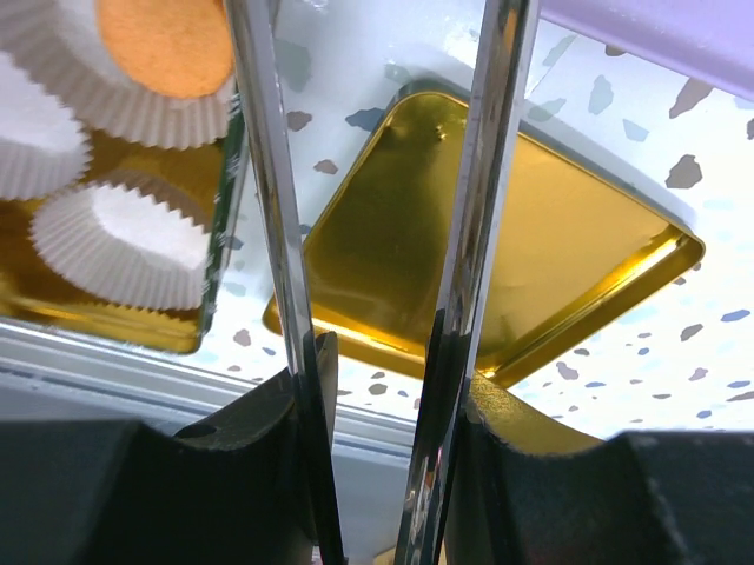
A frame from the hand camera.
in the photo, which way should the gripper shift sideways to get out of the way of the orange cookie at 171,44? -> right
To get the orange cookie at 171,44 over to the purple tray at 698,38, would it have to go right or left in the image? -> right
